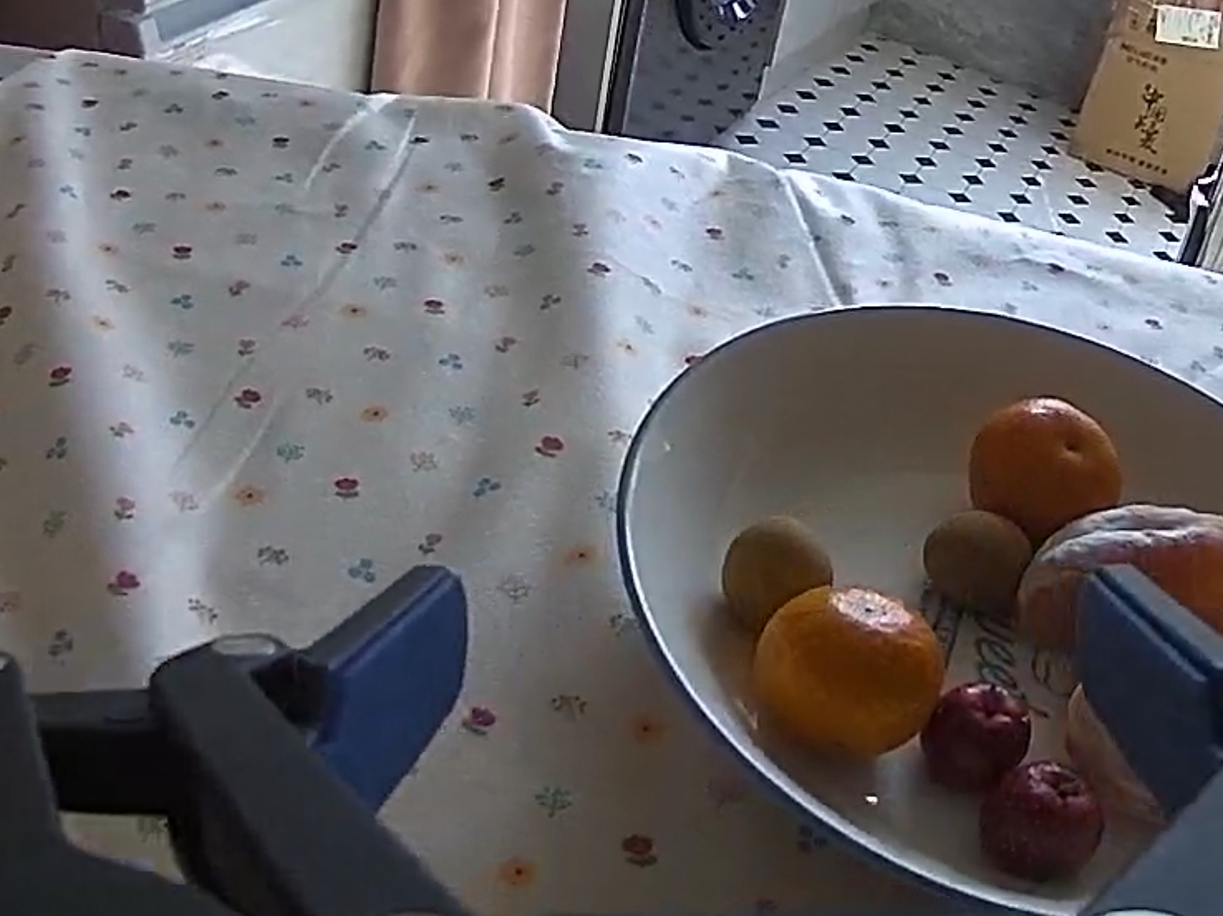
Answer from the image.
<question>Is the white bowl @ (841, 418) closer to the left or right edge of the photo? Format: JSON</question>
<answer>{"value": "right"}</answer>
<question>If the hand sits mid-frame, which side of it, right or left, has less room to spare because of the white bowl @ (841, 418)? Format: JSON</question>
<answer>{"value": "right"}</answer>
